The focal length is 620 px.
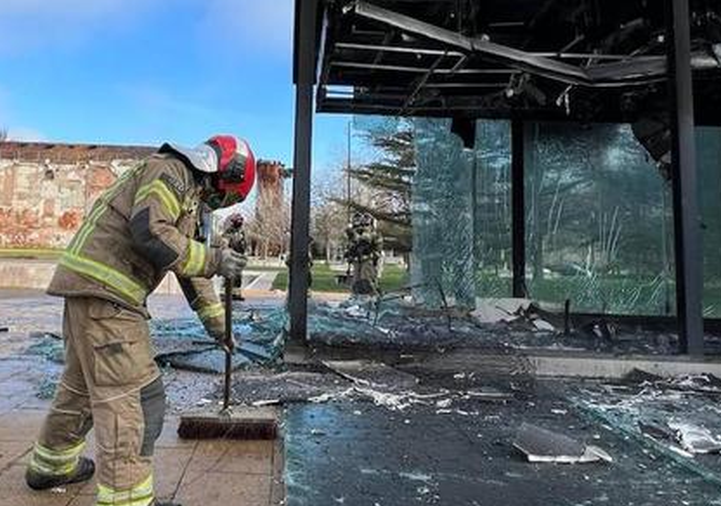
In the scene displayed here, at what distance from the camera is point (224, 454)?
10.7ft

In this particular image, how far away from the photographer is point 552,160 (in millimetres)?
10390

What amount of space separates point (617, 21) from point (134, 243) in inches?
290

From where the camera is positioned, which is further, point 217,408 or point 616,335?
point 616,335

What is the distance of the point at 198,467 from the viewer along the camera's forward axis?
3.07 metres

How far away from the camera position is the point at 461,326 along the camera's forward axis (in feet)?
29.7

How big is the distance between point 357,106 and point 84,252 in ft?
28.2

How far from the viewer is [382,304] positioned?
12.2 meters

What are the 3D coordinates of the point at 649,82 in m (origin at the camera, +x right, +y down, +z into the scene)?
(3.78, -2.25, 8.28)

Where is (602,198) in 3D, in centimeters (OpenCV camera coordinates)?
(387, -88, 1008)

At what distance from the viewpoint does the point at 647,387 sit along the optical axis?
5.45 m

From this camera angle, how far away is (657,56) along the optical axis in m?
7.55

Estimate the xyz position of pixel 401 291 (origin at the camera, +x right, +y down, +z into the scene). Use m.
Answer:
(0.83, 0.81, 12.86)

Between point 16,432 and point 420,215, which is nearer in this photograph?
point 16,432

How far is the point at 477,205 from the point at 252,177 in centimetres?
894

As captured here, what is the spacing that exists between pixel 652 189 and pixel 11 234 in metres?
49.0

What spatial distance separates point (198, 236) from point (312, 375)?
256 centimetres

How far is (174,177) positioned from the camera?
2.54m

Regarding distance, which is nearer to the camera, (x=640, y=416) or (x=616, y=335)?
(x=640, y=416)

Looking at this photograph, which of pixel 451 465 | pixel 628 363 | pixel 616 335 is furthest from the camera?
pixel 616 335

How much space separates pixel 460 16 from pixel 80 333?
6139 mm

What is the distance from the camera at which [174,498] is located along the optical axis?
2.66 metres

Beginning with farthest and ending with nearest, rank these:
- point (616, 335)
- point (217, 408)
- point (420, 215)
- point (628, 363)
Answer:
point (420, 215) → point (616, 335) → point (628, 363) → point (217, 408)
